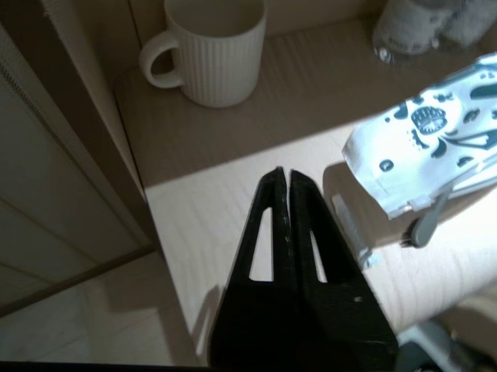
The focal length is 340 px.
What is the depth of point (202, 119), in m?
0.350
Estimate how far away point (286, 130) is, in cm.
35.5
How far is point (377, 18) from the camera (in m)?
0.440
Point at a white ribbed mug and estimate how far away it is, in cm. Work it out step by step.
Pixel: (217, 76)
Edge pixels: (140, 53), (261, 53)
Size in the image = 261 − 140 = 121 px
Real size ≈ 10.9 cm
Depth = focal length × real size / size in the image = 340 × 10.9 / 121 = 30.6 cm
